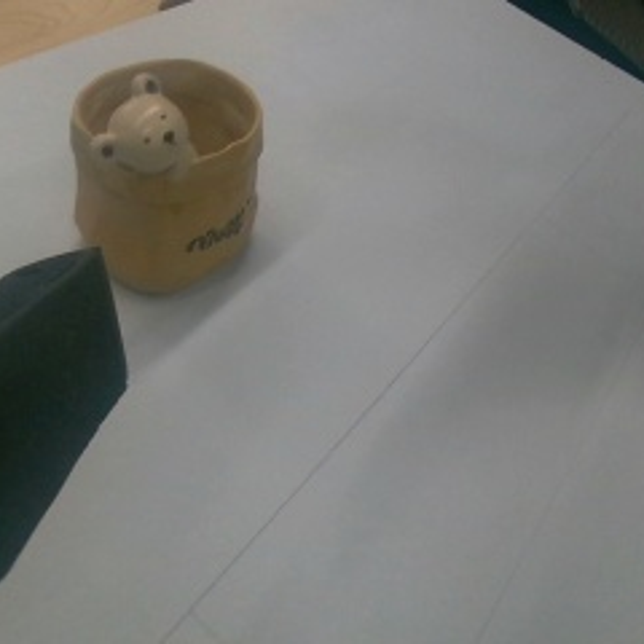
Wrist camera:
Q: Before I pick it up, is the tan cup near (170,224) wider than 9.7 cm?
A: No
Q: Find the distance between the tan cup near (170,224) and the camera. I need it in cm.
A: About 24.4 cm.
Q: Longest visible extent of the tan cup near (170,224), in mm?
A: Estimated 104 mm.
